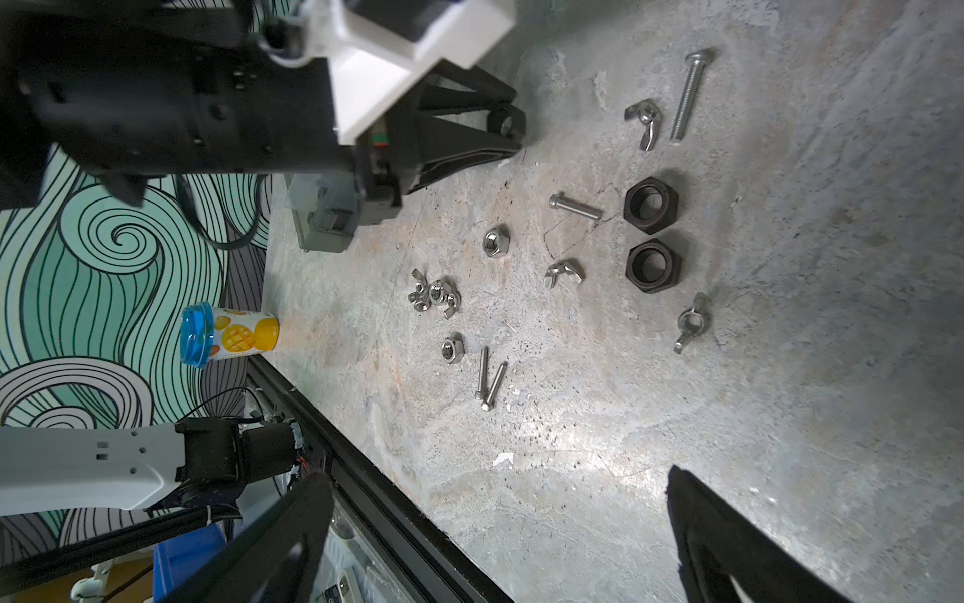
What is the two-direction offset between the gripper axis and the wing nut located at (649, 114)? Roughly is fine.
Move 84 mm to the right and 89 mm up.

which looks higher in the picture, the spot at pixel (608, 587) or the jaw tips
In the picture, the jaw tips appear higher than the spot at pixel (608, 587).

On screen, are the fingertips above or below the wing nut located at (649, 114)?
The fingertips appear below the wing nut located at (649, 114) in the photo.

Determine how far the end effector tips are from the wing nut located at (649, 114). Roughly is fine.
Looks like 188 mm.

